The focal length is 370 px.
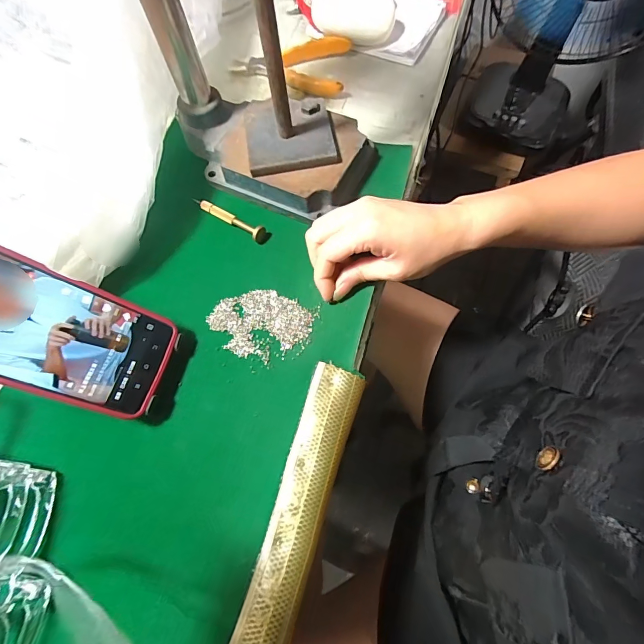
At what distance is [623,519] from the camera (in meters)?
0.156

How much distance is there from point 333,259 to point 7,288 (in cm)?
22.1

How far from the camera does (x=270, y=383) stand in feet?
0.981

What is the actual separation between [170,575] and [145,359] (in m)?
0.150

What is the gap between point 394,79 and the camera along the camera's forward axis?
428mm

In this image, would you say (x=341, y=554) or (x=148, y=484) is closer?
(x=148, y=484)

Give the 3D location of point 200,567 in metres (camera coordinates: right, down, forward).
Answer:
(-0.084, 0.168, 0.254)

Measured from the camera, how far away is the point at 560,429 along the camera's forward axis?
0.644ft

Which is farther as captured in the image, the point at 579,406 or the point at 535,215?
the point at 535,215

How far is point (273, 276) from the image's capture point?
335 millimetres

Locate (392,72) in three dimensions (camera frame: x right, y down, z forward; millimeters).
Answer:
(82, -292, 434)

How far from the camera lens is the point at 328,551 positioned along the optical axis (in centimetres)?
97.6

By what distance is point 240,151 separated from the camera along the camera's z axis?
35.6 centimetres

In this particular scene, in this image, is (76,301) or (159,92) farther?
(159,92)

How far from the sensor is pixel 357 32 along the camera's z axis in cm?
42.9

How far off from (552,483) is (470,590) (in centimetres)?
23.2

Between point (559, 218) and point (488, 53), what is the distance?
0.896m

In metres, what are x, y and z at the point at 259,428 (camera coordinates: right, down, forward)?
(-0.049, 0.082, 0.286)

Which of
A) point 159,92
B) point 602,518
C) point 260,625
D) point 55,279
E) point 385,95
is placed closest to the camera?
point 602,518

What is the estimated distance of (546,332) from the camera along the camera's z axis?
2.628 ft

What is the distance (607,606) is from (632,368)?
10.6 centimetres

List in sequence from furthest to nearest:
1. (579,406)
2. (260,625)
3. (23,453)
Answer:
(23,453), (260,625), (579,406)

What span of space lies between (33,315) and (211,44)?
38.4 centimetres
